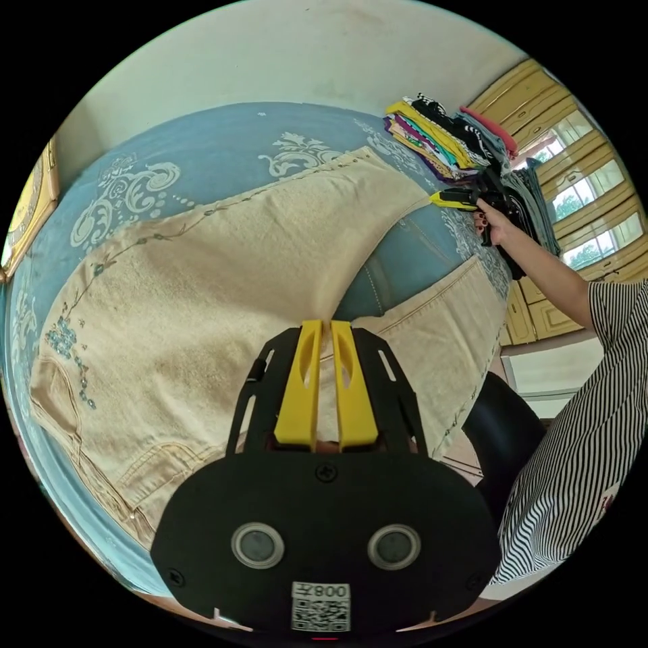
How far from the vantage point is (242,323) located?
18.9 cm

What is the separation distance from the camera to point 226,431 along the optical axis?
0.535 ft

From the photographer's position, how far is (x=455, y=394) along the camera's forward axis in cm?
30.2

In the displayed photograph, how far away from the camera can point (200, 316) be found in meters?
0.18

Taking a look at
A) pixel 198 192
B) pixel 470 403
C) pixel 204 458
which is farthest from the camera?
pixel 470 403

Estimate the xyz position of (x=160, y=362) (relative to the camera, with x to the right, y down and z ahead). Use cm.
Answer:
(-18.3, 3.6, 15.9)

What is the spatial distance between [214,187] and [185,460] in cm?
40.0

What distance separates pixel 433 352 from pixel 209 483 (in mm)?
345

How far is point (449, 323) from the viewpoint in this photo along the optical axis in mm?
336

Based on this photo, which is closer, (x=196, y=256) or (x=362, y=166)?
(x=196, y=256)

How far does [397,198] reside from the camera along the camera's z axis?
39.0cm

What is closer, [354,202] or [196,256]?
[196,256]

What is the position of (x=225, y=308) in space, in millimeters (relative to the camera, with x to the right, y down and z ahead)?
(-109, -23, 186)

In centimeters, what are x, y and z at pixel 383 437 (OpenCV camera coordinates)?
(2.1, 4.0, 6.2)

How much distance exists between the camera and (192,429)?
15.4 cm

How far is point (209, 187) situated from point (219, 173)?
4.5 cm

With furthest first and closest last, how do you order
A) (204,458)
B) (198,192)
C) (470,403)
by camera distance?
(470,403) > (198,192) > (204,458)

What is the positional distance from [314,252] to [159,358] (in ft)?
0.78

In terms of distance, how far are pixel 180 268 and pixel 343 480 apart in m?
0.25

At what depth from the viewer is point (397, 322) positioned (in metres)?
0.29

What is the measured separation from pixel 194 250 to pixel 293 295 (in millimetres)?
143

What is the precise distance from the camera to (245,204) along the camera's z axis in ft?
0.75

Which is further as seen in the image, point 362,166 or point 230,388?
point 362,166
